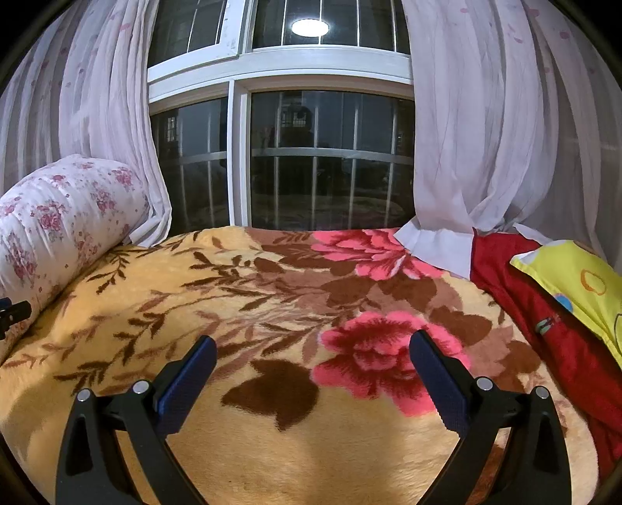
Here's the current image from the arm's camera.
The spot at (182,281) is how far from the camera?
40.9 centimeters from the camera.
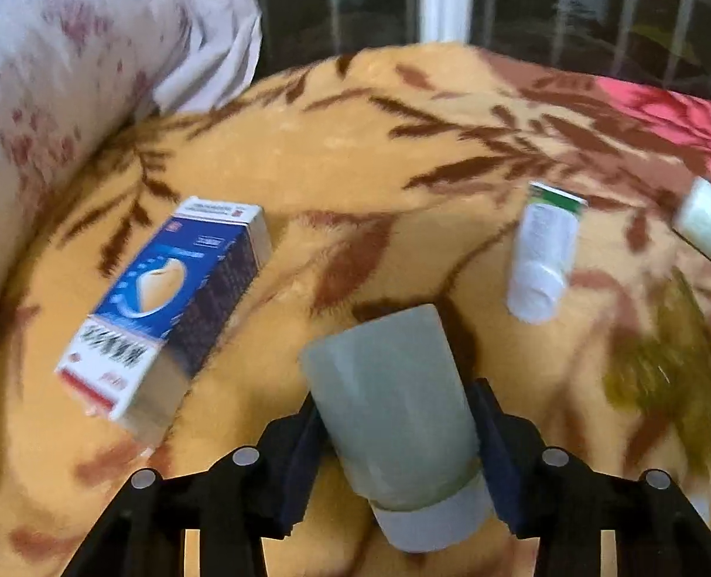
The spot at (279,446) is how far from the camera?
8.6 centimeters from the camera.
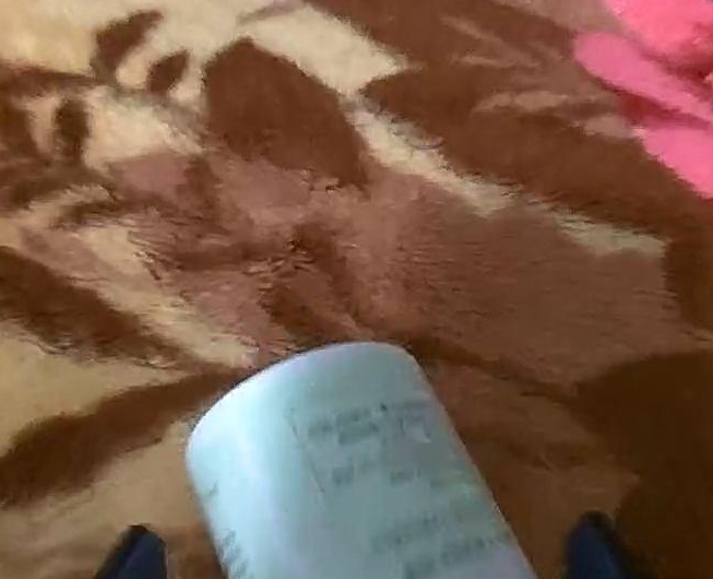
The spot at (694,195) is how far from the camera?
19.6 centimeters from the camera.
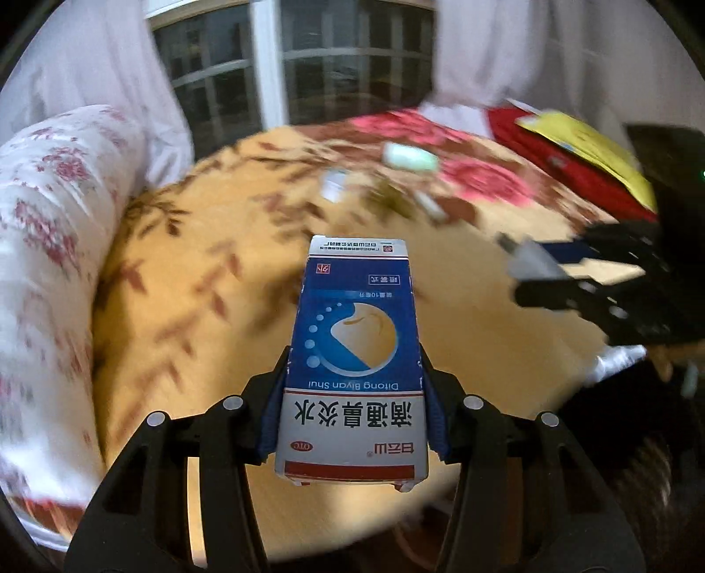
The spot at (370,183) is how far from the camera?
41.6 centimeters from the camera.
